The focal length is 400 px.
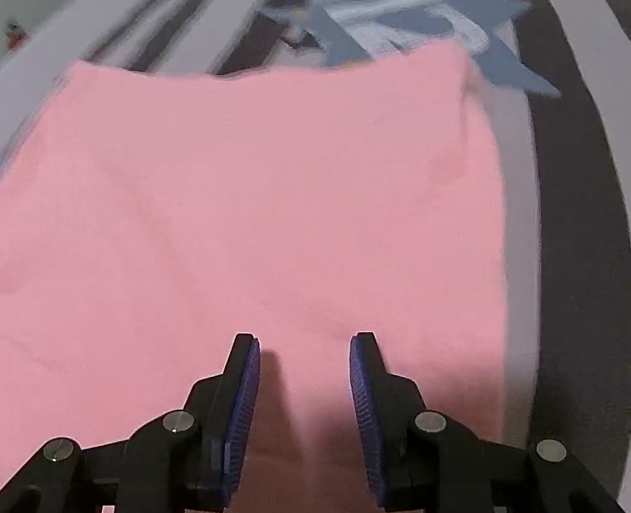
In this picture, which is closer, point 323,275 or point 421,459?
point 421,459

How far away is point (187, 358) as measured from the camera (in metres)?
0.14

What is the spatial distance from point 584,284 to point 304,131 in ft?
0.46

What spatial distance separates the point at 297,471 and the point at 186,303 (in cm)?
7.5

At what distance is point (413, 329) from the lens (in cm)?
12.9

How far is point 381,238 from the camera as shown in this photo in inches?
5.86

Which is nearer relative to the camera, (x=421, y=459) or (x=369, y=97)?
(x=421, y=459)

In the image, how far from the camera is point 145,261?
16.0 cm

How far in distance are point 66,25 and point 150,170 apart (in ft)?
1.52

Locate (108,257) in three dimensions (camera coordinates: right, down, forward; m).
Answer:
(-0.094, 0.002, 0.164)

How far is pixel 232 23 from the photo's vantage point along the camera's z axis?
27.9 cm

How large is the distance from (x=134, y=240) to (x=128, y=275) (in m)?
0.02

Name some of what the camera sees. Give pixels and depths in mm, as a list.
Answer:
- striped bed [629, 180]: 143 mm

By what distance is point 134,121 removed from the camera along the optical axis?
8.44 inches

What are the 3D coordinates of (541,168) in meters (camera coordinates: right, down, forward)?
(0.103, -0.038, 0.156)

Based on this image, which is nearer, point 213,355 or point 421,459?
point 421,459

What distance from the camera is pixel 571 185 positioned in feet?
0.49

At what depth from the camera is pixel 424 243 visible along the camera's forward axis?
14.5 cm
